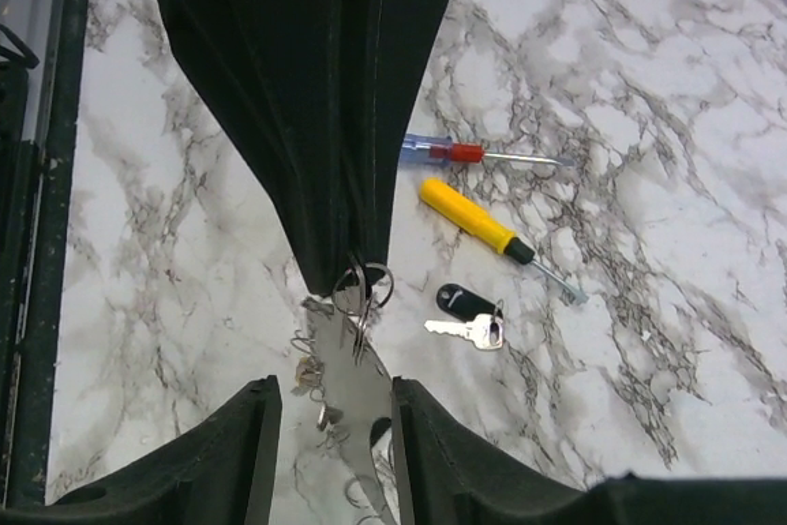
[request] Seen from the wrist camera, if a straight sideways move brings the gripper against the yellow-handled screwdriver @ column 437, row 195, which side of the yellow-handled screwdriver @ column 437, row 195, right or left, stays untouched?
[reply] right
[request] Would a sideways shift to the camera's right take the gripper toward or away from the blue screwdriver @ column 422, row 149?
[reply] toward
